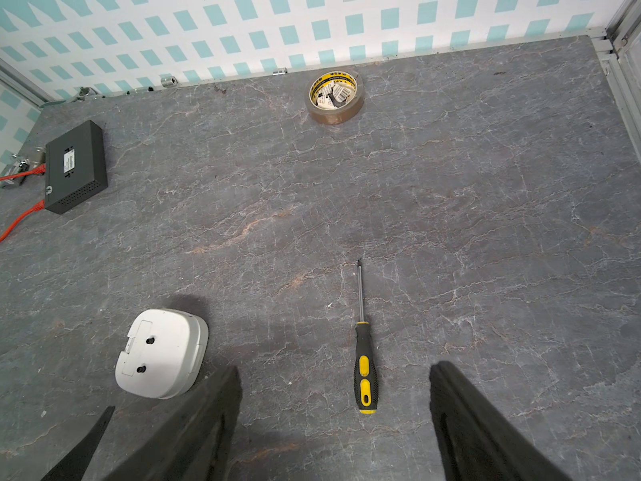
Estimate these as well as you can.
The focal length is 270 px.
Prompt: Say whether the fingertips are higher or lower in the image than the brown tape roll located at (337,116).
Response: lower

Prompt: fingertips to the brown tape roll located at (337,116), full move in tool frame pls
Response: 3 millimetres to the right; 50 millimetres up; 419 millimetres forward

